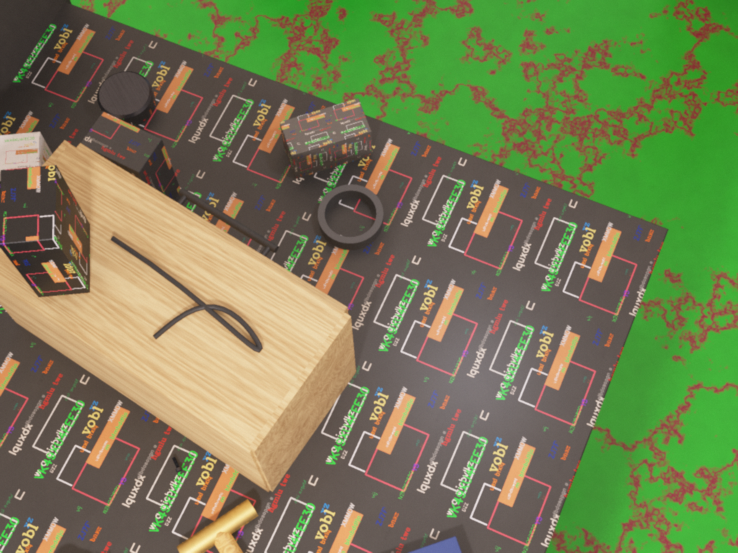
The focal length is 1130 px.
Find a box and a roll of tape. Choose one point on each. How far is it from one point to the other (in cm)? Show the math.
Box: pixel (326, 138), depth ~ 165.2 cm
Roll of tape: pixel (345, 194), depth ~ 168.3 cm
Gap in the image plane ~ 8.3 cm
Depth gap = 168.3 - 165.2 = 3.1 cm
Straight-line distance = sqrt(gap in the image plane**2 + depth gap**2) = sqrt(8.3**2 + 3.1**2) = 8.9 cm
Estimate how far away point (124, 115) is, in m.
1.720
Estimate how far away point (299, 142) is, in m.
1.650
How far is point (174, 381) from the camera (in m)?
1.360
